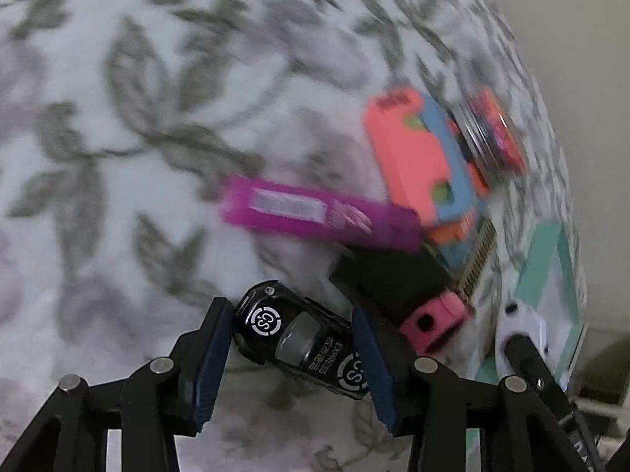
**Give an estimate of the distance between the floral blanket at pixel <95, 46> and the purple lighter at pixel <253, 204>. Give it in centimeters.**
9.7

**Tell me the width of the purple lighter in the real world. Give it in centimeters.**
1.8

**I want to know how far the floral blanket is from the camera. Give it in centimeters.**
9.8

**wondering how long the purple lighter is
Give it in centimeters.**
7.9

